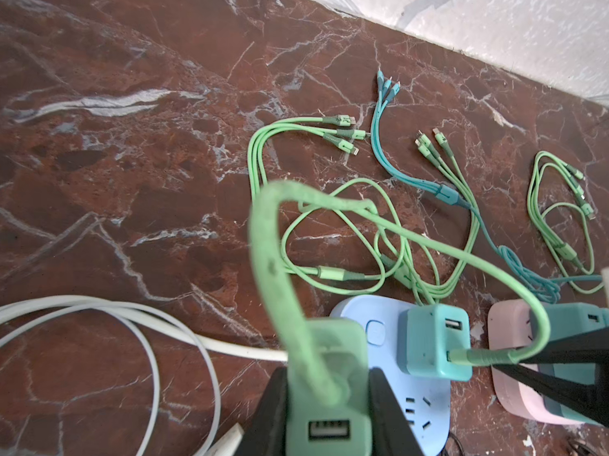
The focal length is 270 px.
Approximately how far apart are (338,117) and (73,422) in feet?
0.951

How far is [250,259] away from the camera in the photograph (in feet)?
0.732

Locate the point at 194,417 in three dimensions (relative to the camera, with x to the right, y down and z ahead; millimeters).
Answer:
(-69, 113, 183)

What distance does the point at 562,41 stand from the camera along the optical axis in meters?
0.417

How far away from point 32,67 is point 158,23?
0.102 m

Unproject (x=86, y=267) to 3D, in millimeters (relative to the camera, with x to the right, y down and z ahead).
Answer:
(-140, 24, 195)

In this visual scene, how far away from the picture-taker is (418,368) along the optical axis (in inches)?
6.60

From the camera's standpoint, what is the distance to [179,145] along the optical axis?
0.777ft

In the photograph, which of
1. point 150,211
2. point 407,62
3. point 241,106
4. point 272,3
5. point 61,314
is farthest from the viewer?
point 407,62

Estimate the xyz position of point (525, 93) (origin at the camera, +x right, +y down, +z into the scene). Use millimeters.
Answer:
(365, -208, 416)

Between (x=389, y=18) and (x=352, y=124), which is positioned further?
(x=389, y=18)

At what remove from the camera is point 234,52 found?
0.924 feet

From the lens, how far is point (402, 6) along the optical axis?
378 millimetres

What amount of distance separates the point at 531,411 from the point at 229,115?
0.355 m

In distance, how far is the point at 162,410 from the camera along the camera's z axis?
0.593 feet

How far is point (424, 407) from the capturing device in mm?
190

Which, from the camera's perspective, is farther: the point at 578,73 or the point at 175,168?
the point at 578,73

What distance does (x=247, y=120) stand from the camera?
26.1 cm

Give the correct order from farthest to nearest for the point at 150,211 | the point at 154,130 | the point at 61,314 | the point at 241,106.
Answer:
the point at 241,106 > the point at 154,130 > the point at 150,211 > the point at 61,314

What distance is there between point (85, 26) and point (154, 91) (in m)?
0.074

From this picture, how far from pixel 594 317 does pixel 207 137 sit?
0.352m

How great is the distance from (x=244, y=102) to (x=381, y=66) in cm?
18.6

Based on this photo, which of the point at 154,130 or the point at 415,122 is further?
the point at 415,122
